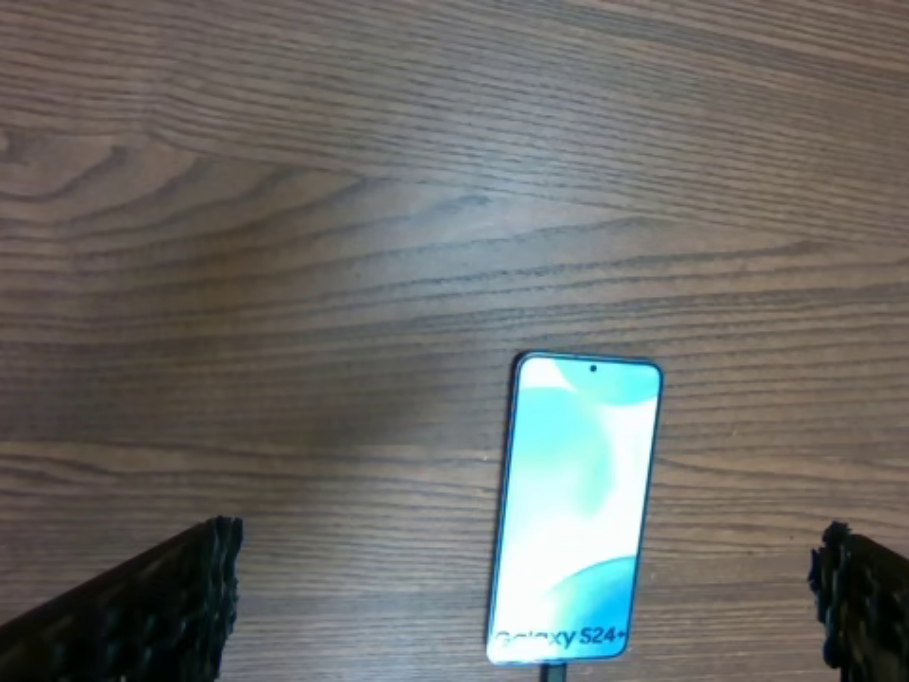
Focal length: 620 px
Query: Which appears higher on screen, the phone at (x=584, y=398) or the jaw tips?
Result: The phone at (x=584, y=398) is higher in the image.
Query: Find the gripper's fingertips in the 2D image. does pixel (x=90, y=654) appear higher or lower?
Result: In the 2D image, pixel (x=90, y=654) appears lower than the gripper's fingertips.
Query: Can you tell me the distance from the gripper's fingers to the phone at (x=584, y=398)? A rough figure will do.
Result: Around 20 cm to the phone.
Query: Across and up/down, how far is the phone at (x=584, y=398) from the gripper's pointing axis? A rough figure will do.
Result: It's 2 cm right and 8 cm down in the gripper's frame.
